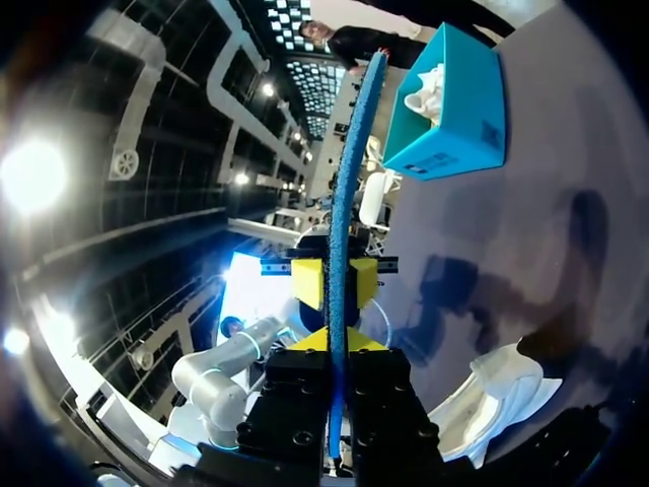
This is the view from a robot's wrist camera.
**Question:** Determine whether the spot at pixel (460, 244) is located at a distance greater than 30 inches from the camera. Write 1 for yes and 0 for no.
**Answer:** 0

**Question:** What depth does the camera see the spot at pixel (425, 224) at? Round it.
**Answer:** 55 centimeters

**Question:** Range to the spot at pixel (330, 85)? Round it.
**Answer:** 551 centimeters

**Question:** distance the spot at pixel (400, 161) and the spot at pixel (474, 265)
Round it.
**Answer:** 31 centimeters

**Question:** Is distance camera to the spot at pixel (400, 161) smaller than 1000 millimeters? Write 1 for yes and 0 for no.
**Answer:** 1

